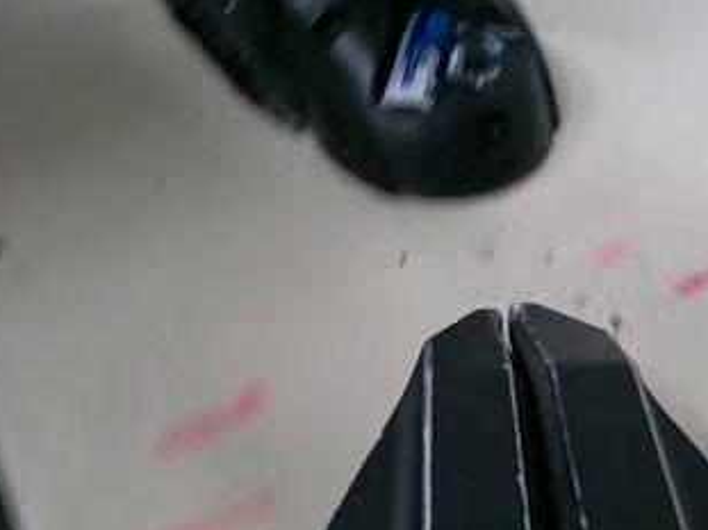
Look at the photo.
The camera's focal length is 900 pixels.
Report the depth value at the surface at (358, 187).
20.8 centimeters

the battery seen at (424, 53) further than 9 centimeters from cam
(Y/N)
Y

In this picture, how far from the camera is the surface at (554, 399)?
7.1 centimeters

